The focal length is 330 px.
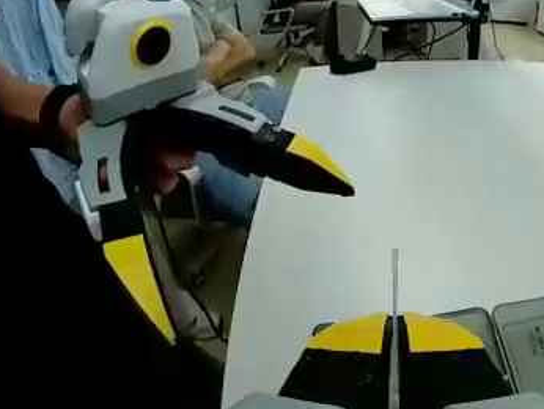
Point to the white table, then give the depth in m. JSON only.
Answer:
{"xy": [530, 161], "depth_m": 0.328}

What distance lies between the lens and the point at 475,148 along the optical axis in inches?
14.74

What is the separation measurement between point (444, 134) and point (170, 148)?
371mm

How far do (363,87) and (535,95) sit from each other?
0.340 m

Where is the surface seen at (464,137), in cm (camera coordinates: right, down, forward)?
(26.5, -9.2, 39.8)

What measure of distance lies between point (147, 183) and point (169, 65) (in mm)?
87

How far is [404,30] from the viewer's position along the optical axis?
2620 mm

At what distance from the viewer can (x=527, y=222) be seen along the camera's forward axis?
10.41 inches

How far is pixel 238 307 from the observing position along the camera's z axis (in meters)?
0.288

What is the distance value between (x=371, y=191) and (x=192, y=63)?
0.247m

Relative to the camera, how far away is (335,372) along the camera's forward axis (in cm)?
7.8

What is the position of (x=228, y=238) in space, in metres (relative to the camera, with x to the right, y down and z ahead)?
(-0.188, 0.143, 1.404)

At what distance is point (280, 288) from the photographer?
0.963 feet

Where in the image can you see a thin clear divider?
[393,294]

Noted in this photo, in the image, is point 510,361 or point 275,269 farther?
point 275,269

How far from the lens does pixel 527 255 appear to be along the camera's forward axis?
23.9 centimetres

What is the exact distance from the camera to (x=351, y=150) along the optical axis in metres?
0.432

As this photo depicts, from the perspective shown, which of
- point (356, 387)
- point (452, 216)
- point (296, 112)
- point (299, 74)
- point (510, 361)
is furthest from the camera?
point (299, 74)

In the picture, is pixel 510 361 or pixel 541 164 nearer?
pixel 510 361
